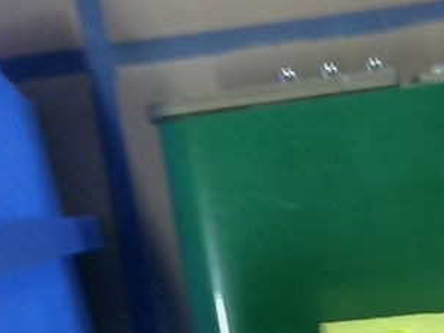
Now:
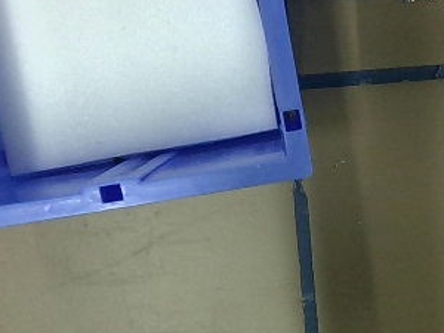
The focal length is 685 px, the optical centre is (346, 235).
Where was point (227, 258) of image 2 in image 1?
out of view
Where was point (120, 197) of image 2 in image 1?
out of view
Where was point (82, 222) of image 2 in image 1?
out of view
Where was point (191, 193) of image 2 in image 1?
out of view
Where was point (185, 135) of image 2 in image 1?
out of view
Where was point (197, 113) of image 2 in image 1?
out of view
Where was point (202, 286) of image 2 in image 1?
out of view
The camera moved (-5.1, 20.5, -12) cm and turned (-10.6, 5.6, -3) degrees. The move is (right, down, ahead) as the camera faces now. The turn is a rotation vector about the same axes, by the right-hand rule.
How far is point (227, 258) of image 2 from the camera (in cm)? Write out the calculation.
In image 1: out of view, so can't triangulate
Depth by eye: about 49.9 cm
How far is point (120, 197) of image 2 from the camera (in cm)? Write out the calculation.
In image 1: out of view, so can't triangulate
Depth by eye: about 33.6 cm
